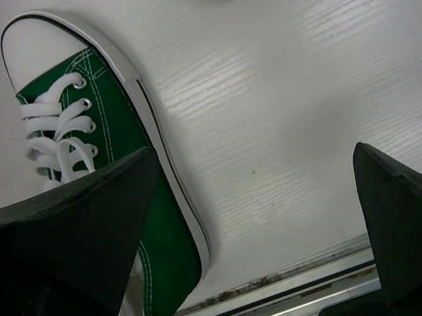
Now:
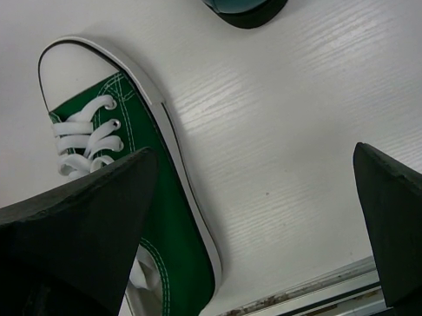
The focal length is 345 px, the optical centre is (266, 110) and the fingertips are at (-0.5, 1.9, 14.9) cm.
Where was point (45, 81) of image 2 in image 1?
[9, 60]
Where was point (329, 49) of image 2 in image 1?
[314, 14]
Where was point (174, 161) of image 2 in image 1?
[152, 142]
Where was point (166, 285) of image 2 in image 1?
[147, 271]
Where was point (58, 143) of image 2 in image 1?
[25, 126]
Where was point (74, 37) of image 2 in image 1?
[36, 12]
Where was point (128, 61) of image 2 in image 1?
[98, 35]
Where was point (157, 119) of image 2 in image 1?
[132, 97]
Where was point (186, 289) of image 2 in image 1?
[169, 274]
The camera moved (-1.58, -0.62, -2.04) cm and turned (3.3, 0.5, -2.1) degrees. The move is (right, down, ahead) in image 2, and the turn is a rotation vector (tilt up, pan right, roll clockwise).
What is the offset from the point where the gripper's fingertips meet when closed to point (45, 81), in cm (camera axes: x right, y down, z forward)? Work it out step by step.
Match in image 1: (9, 60)
Lens distortion: small
With the camera's turn undone = (9, 60) rotated by (-3.3, -0.5, 2.1) degrees = (8, 70)
Parallax in x = 8 - 45 = -37 px
Pixels from centre = 8 - 266 = -258 px
Depth = (focal length × move right - pixels from centre × move ahead) / parallax = (345 × (-1.58) - (-258) × (-2.04)) / (-37) = (-545.1 - 526.32) / (-37) = -1071.42 / (-37) = 29.0 cm
Right of the camera ≈ -18.9 cm
Down from the camera ≈ -2.5 cm
Offset = (right, down, depth) - fingertips = (-18.9, -2.5, 29.0) - (-0.5, 1.9, 14.9) = (-18.4, -4.4, 14.1) cm
Is that point where the fingertips would close? no
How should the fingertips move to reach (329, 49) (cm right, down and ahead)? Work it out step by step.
Match in image 1: (314, 14)
Lens distortion: small
With the camera's turn undone = (314, 14) rotated by (-3.3, -0.5, 2.1) degrees = (313, 37)
Parallax in x = 313 - 329 = -16 px
Pixels from centre = 313 - 266 = 47 px
Depth = (focal length × move right - pixels from centre × move ahead) / parallax = (345 × (-1.58) - 47 × (-2.04)) / (-16) = (-545.1 - (-95.88)) / (-16) = -449.22 / (-16) = 28.1 cm
Right of the camera = (x - centre x) × depth / focal length = (329 - 266) × 28.1 / 345 = 5.1 cm
Down from the camera = (y - centre y) × depth / focal length = (49 - 110) × 28.1 / 345 = -5.0 cm
Offset = (right, down, depth) - fingertips = (5.1, -5.0, 28.1) - (-0.5, 1.9, 14.9) = (5.6, -6.9, 13.2) cm
Is that point where the fingertips would close? no
